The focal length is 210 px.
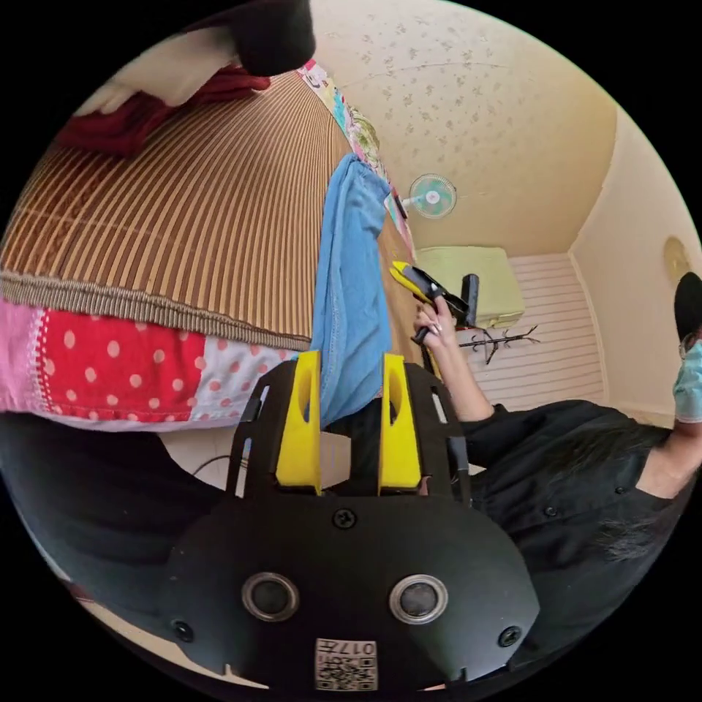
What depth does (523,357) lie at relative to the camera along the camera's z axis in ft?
7.156

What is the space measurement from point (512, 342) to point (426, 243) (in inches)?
67.26

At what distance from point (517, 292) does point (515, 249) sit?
80.6 centimetres

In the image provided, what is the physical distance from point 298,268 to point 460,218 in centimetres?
241.8

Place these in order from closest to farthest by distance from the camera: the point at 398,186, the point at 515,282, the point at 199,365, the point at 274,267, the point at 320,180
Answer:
the point at 199,365 → the point at 274,267 → the point at 320,180 → the point at 398,186 → the point at 515,282

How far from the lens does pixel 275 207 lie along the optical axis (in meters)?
0.200

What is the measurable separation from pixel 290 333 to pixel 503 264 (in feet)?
9.690

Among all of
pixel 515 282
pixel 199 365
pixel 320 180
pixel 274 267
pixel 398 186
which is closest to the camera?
pixel 199 365

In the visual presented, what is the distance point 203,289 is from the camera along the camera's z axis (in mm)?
124

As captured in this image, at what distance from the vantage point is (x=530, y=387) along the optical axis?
6.904ft

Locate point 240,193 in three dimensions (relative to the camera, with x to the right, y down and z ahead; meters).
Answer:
(-0.119, -0.172, 0.152)

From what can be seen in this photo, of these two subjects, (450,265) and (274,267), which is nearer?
(274,267)

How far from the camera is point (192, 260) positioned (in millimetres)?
116

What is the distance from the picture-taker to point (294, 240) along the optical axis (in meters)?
0.229

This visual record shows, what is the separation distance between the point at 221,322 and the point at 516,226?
3047 mm

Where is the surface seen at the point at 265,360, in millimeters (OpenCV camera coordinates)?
(-84, 1, 184)

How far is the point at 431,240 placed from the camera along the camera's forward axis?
85.10 inches

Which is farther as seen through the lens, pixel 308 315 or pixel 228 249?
pixel 308 315

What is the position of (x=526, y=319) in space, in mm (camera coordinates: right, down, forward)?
(2345, -539, 2198)

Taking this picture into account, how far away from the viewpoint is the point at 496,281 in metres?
2.069

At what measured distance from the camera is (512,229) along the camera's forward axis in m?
1.775

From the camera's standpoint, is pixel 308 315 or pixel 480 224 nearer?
pixel 308 315

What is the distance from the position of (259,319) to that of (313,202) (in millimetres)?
247
